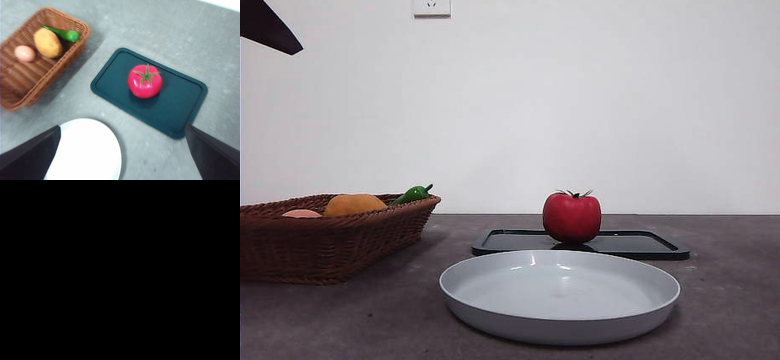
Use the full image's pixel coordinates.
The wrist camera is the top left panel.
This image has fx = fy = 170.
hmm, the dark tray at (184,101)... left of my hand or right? right
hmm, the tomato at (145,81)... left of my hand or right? right
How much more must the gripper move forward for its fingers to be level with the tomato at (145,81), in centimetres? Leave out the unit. 24.6
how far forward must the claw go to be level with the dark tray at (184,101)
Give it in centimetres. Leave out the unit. 26.6
